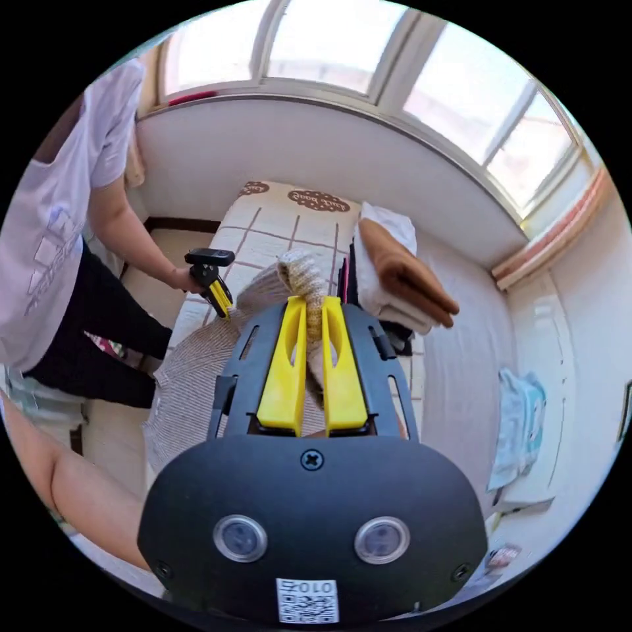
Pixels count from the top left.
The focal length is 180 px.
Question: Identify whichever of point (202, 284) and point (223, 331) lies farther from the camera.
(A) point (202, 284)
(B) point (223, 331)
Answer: B

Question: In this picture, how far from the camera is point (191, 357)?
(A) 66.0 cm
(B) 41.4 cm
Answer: B

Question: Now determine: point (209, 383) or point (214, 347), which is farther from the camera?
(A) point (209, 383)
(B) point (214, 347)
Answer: B

